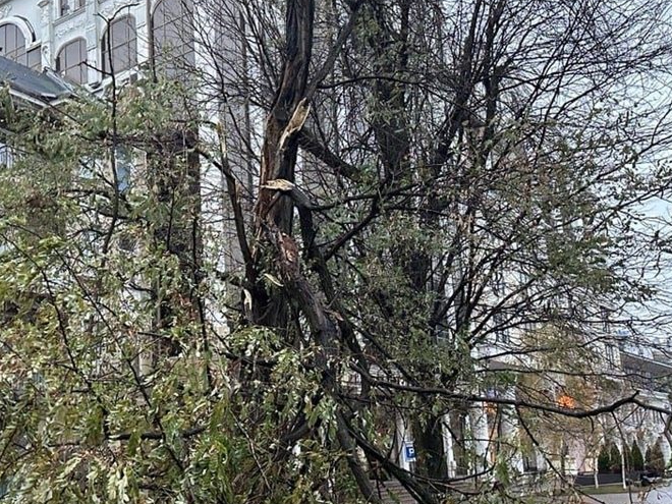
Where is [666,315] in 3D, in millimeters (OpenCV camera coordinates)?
(3351, 658, 8954)

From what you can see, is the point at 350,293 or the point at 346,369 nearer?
the point at 346,369

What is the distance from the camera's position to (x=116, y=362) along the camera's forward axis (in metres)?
4.87

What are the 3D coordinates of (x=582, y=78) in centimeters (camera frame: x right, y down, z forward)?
(255, -179, 928)

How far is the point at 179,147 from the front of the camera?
23.2 ft

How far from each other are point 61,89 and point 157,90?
21164mm

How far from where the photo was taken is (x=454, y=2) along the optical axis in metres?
9.91

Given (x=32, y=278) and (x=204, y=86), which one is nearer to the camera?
(x=32, y=278)

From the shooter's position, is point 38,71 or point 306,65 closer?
point 306,65

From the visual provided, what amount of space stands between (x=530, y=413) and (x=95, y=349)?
4220 mm

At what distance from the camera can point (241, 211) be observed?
648 cm

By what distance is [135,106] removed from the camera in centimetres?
687

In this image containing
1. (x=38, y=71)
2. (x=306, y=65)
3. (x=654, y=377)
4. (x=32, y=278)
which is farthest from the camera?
(x=38, y=71)

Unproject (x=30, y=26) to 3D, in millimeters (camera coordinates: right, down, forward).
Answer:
(-11589, -8499, 32132)

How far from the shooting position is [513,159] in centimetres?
817

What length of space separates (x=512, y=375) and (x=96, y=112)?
4230 mm

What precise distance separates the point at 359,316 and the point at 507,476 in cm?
209

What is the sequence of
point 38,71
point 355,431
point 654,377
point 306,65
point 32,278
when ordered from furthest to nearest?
point 38,71, point 654,377, point 306,65, point 355,431, point 32,278

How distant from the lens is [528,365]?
939 centimetres

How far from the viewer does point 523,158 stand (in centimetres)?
789

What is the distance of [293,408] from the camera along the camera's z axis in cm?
486

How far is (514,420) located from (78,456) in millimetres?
4134

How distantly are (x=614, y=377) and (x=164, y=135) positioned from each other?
17.1 feet
